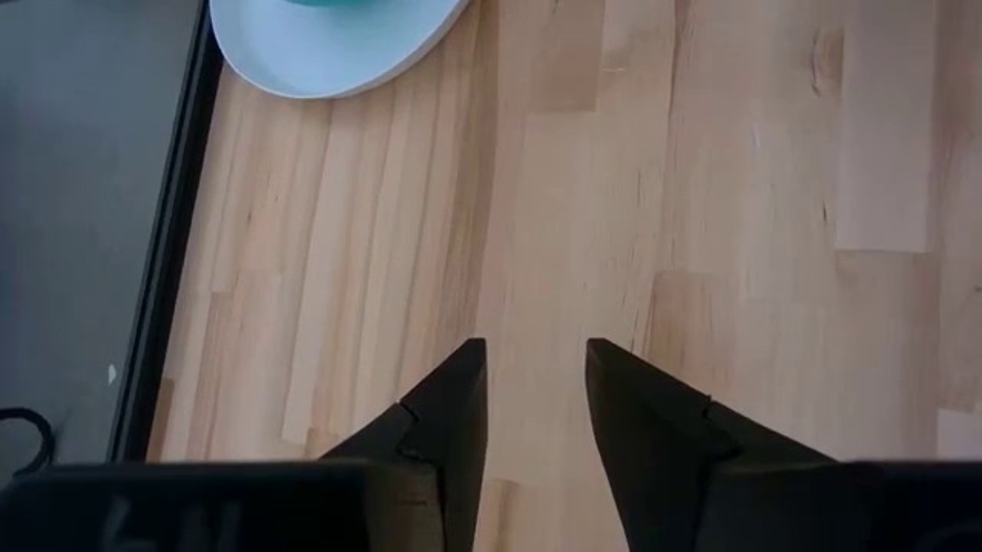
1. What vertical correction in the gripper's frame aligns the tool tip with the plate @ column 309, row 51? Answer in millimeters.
up: 95 millimeters
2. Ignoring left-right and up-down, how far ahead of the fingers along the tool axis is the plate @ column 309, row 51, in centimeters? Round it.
35 centimeters
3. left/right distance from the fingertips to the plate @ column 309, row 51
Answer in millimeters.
left: 165 millimeters
